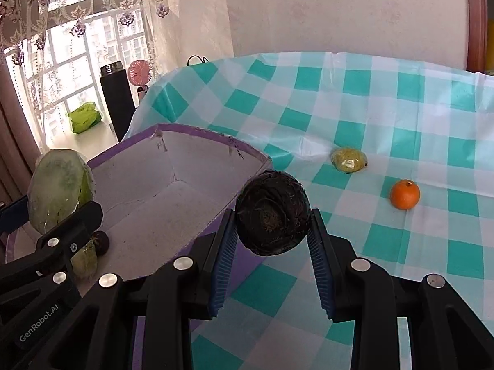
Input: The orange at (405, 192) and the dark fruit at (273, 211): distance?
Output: 10.8 inches
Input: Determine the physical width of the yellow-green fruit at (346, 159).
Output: 1.8 inches
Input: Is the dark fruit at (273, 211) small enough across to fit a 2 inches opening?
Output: yes
